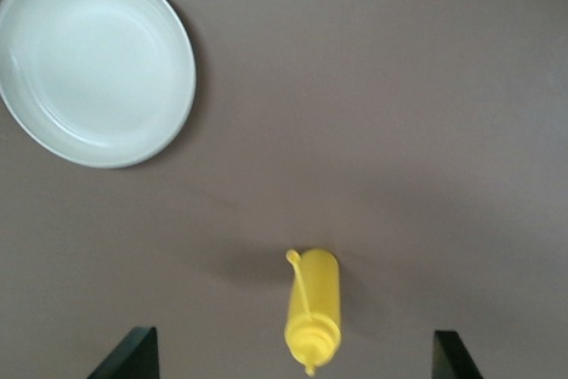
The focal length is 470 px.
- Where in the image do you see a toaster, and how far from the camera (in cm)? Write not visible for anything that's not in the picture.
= not visible
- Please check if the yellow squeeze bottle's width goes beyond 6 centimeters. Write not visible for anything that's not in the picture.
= no
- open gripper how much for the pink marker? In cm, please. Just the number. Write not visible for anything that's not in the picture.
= not visible
